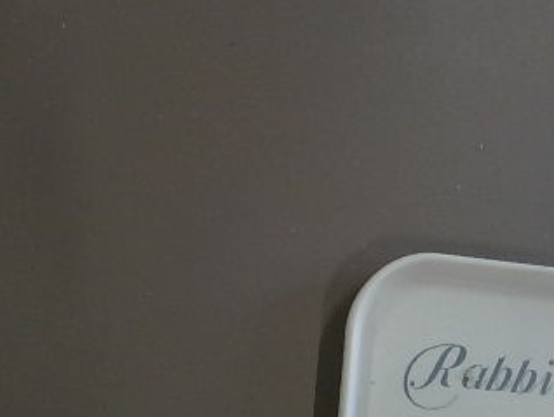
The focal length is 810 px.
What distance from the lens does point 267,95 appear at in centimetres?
33.4

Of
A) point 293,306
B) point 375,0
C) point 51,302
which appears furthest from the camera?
point 375,0

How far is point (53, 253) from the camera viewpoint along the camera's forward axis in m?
0.31

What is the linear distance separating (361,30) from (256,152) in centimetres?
6.9

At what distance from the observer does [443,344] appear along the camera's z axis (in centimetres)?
33.5

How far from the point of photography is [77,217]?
1.019 ft

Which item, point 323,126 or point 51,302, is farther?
point 323,126

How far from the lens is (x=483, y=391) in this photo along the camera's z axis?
0.34m

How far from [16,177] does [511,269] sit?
20.2 cm

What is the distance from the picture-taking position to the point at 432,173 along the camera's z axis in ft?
1.14

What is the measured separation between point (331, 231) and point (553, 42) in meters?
0.13

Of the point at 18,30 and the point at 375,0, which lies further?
the point at 375,0

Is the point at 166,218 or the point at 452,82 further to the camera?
the point at 452,82

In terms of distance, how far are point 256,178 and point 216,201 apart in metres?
0.02

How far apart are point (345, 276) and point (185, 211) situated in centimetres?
7.0

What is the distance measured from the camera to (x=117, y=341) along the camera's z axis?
0.31 m

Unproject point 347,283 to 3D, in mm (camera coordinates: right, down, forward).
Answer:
(29, 31, 331)

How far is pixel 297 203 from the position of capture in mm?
331

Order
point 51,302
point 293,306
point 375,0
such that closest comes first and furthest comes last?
point 51,302
point 293,306
point 375,0

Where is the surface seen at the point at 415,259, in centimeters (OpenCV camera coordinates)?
(5.6, 2.0, 32.7)

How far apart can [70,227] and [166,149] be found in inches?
1.91

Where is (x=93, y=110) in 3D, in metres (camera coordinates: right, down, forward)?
(-0.071, -0.038, 0.318)

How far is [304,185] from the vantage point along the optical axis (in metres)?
0.33
